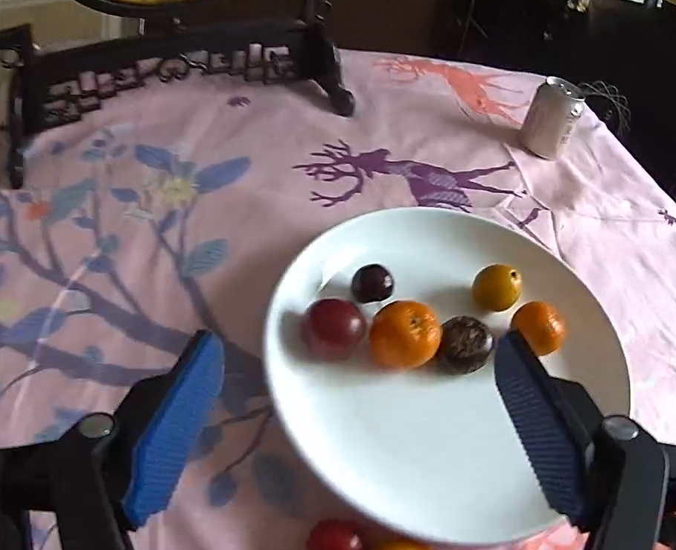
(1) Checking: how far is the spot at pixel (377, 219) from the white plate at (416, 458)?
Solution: Approximately 17.8 centimetres.
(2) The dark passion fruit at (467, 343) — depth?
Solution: Approximately 28.6 centimetres.
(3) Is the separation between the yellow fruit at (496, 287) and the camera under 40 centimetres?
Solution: Yes.
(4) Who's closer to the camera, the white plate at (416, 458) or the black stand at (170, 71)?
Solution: The white plate.
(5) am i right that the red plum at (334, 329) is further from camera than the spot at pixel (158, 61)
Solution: No.
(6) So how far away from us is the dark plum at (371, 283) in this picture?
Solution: Approximately 30.7 centimetres.
